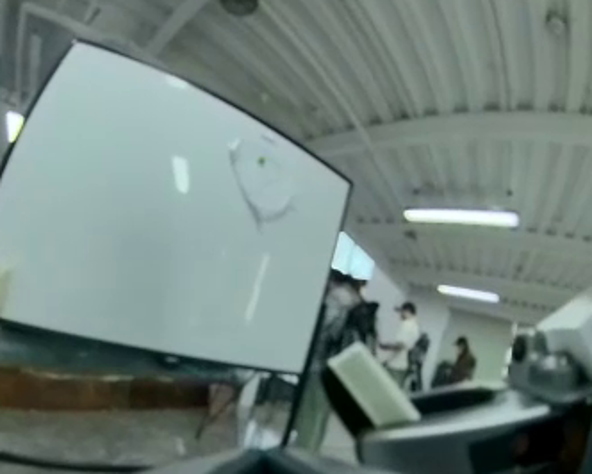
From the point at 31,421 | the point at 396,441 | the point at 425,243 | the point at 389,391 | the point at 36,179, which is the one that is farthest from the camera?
the point at 425,243

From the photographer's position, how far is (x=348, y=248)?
4231 millimetres

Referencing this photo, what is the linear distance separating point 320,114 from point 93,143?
224.8cm

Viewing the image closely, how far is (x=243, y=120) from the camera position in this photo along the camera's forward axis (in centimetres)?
99.6

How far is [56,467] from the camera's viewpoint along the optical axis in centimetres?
42.9

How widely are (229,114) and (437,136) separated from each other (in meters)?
1.840

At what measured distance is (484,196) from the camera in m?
2.816

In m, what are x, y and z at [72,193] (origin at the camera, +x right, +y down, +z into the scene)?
(-0.617, -0.163, 0.634)

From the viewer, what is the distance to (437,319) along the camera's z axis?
4775 millimetres

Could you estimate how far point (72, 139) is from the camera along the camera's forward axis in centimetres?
65.1

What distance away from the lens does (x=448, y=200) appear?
3057 mm

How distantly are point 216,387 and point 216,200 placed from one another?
2.014 meters

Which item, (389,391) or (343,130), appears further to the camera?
(343,130)

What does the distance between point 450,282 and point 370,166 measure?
308.4 centimetres

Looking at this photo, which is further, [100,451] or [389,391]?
[100,451]

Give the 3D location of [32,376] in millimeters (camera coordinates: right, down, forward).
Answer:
(-1711, 791, 1093)

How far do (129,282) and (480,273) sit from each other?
5.489 m

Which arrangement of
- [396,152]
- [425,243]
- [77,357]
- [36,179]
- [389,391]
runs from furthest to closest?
[425,243]
[396,152]
[77,357]
[36,179]
[389,391]

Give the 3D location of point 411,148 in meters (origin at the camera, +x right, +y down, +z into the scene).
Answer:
(1.088, -0.871, 2.593)

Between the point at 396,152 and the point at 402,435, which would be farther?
the point at 396,152

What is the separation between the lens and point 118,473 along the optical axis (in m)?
0.558

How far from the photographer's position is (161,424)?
1.515 metres

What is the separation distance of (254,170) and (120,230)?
0.505 metres
